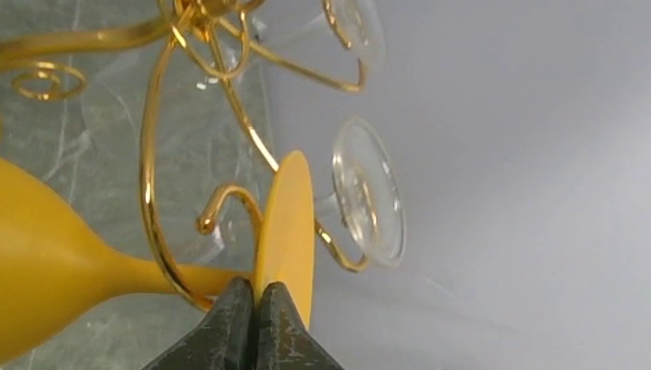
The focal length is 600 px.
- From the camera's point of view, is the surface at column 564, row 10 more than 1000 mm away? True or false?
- false
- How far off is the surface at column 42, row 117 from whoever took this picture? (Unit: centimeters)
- The depth is 53.9 cm.
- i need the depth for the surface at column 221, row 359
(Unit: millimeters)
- Maybe 90 mm.
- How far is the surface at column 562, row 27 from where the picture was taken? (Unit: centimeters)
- Roughly 80.4 cm.
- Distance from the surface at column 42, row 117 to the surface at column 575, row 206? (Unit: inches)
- approx 24.7 in
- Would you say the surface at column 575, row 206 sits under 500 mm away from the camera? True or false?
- false
